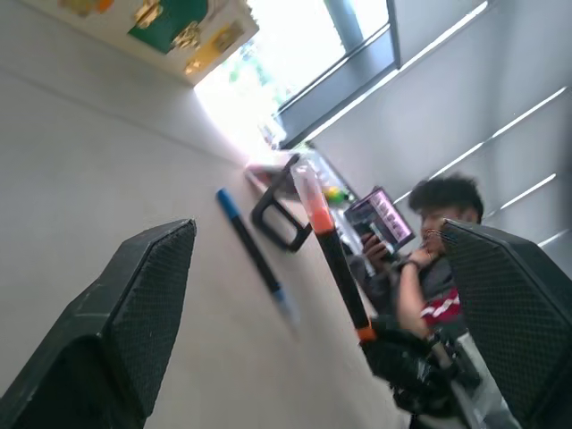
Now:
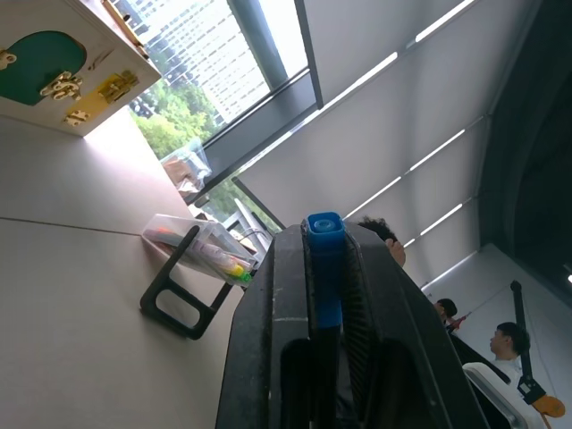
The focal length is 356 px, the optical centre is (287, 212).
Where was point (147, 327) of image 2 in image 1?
[258, 234]
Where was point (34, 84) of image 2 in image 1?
[170, 33]
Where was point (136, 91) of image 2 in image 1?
[238, 43]
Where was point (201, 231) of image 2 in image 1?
[301, 160]
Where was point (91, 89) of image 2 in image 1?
[207, 40]
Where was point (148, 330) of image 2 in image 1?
[258, 237]
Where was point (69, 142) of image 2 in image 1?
[184, 89]
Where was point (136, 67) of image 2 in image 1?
[242, 18]
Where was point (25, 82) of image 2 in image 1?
[164, 32]
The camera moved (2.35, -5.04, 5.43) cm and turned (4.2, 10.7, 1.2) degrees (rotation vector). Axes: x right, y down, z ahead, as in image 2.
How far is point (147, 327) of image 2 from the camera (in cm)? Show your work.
In image 1: (258, 234)
Lens distortion: small
With the camera's turn undone = (258, 234) rotated by (-4.2, -10.7, -1.2) degrees = (189, 263)
Shift in y = 263 - 327 = -64 px
Pixels from centre = 263 - 212 = 51 px
Depth = (focal length × move down - pixels from centre × move ahead) / shift = (356 × (-5.04) - 51 × 5.43) / (-64) = (-1794.24 - 276.93) / (-64) = -2071.17 / (-64) = 32.4 cm
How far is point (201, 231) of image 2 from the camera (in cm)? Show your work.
In image 1: (301, 160)
Lens distortion: small
With the camera's turn undone = (301, 160) rotated by (-4.2, -10.7, -1.2) degrees = (233, 187)
Shift in y = 187 - 231 = -44 px
Pixels from centre = 187 - 212 = -25 px
Depth = (focal length × move down - pixels from centre × move ahead) / shift = (356 × (-5.04) - (-25) × 5.43) / (-44) = (-1794.24 - (-135.75)) / (-44) = -1658.49 / (-44) = 37.7 cm
